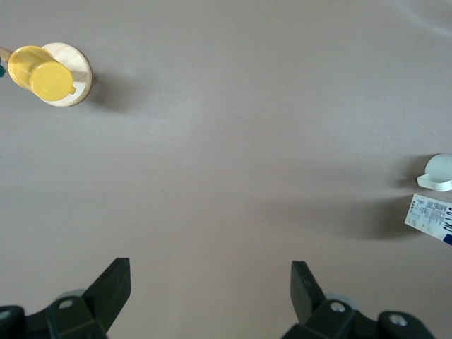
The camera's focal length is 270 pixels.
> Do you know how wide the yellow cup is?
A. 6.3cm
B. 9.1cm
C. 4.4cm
A
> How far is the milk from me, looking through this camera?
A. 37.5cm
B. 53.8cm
B
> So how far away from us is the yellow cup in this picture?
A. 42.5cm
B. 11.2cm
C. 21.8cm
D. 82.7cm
A
